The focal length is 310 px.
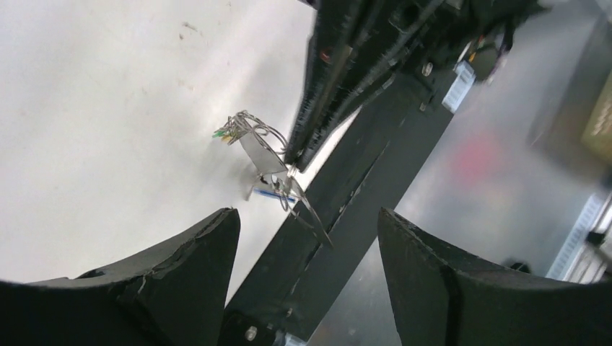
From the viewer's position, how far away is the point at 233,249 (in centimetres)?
13.8

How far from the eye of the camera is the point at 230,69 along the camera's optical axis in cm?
38.5

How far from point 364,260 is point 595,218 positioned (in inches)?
18.45

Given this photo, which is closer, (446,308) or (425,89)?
(446,308)

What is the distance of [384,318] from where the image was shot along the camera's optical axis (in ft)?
1.52

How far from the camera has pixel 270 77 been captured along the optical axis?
0.40 m

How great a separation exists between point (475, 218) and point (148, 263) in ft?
1.71

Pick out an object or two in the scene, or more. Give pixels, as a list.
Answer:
- keyring [270, 154]

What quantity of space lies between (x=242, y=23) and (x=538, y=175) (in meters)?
0.53

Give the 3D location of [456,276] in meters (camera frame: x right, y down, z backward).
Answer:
(0.033, 0.023, -0.071)

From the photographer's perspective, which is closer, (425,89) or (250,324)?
(250,324)

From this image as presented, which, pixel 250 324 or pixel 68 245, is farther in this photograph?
pixel 250 324

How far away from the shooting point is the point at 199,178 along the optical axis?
1.251 feet

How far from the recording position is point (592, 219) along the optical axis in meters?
0.57

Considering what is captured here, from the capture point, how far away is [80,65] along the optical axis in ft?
1.12

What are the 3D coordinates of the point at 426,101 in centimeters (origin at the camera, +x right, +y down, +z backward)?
(17.1, -10.9, -46.3)

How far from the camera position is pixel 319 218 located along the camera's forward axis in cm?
42.8

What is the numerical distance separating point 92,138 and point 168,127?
3.20 inches
